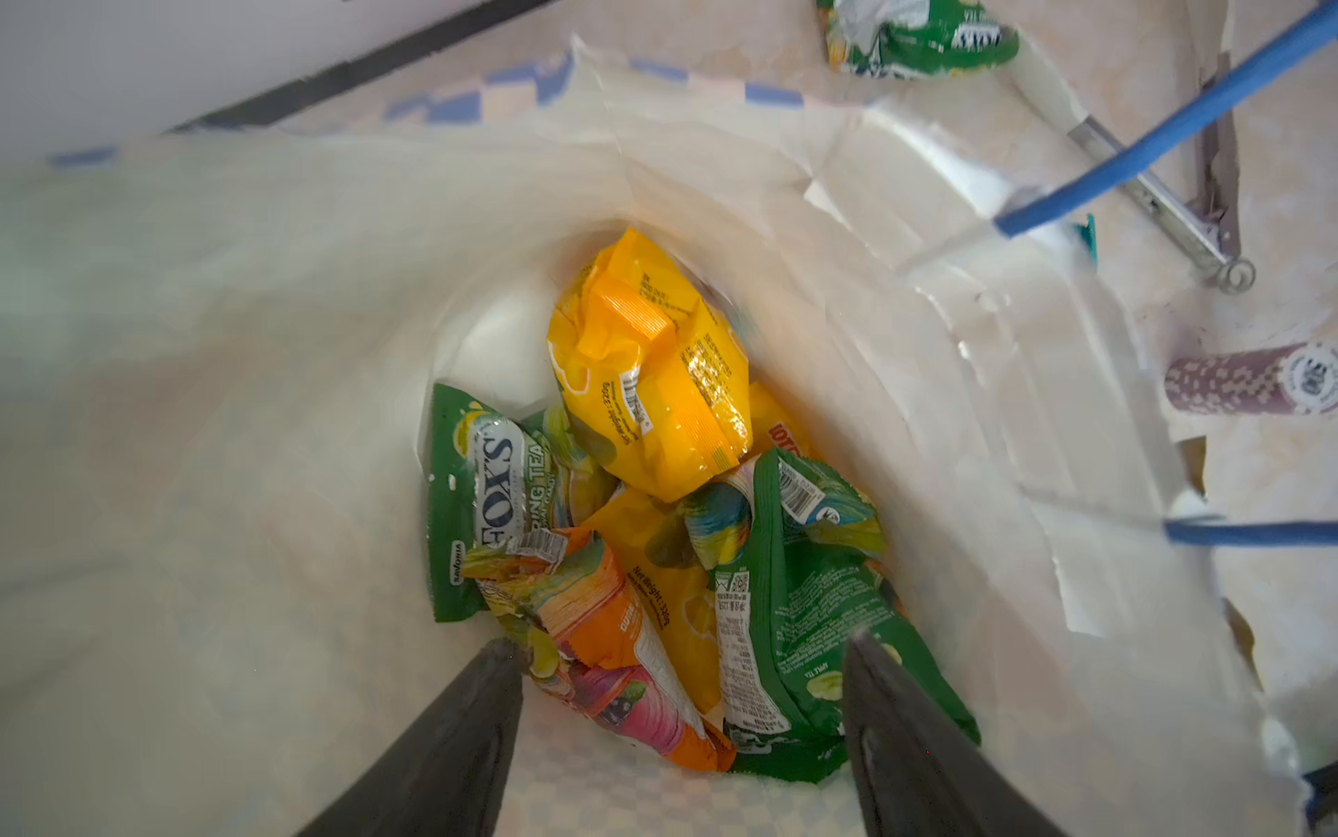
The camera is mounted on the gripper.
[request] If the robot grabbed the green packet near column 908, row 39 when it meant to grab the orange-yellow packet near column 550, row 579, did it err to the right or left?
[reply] Right
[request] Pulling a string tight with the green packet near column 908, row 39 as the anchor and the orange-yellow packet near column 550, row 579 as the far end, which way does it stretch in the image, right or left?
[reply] Left
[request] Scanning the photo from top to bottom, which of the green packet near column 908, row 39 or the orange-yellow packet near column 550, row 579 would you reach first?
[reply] The green packet
